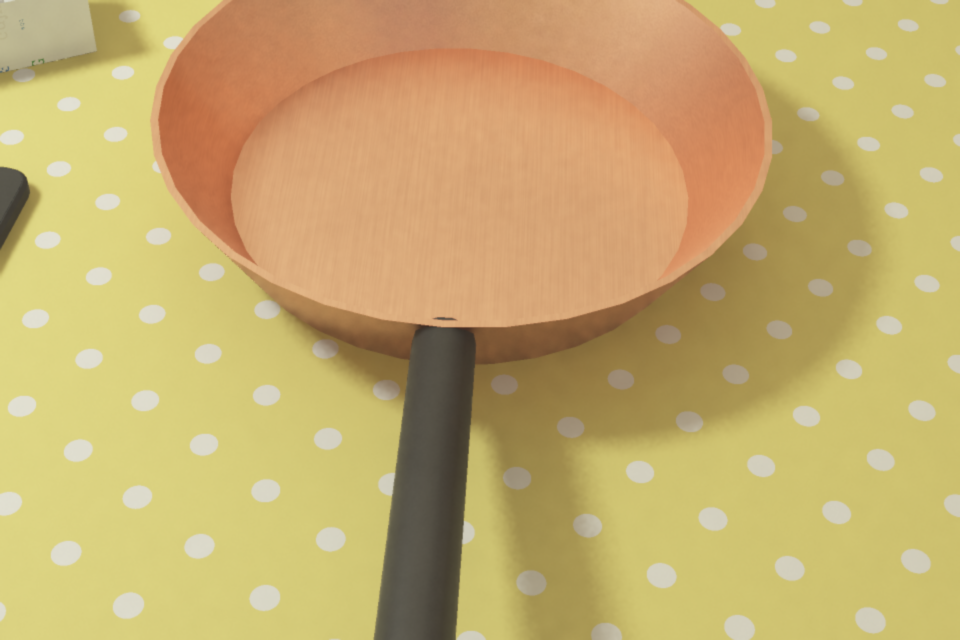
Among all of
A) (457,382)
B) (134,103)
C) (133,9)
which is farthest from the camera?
(133,9)

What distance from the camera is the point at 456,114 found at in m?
0.65

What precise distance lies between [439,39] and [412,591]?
13.34 inches

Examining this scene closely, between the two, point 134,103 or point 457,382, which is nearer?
point 457,382

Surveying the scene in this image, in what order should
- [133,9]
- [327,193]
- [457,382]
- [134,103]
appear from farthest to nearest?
[133,9], [134,103], [327,193], [457,382]

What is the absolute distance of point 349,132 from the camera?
25.08 inches

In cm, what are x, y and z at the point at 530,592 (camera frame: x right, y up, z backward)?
(1.6, -8.8, -48.6)

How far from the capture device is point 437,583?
0.41 meters

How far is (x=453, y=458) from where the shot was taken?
453 mm

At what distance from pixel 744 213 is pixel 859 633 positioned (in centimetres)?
15.7

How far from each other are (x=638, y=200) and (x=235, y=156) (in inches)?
6.54

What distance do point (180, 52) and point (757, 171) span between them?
233 millimetres

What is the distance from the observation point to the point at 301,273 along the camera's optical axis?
0.58m

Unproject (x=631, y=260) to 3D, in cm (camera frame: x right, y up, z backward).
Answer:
(5.9, 2.3, -58.9)

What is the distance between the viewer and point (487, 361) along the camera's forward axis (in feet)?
1.80

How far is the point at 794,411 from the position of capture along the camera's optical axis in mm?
543

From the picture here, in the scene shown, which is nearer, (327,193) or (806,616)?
(806,616)

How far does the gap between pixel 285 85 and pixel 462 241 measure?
119mm

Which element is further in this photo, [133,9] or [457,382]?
[133,9]

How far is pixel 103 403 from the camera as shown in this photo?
1.753 ft

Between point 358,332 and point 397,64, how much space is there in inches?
7.13

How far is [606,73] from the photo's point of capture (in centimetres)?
66.5

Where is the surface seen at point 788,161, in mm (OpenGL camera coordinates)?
(131, 67, -641)
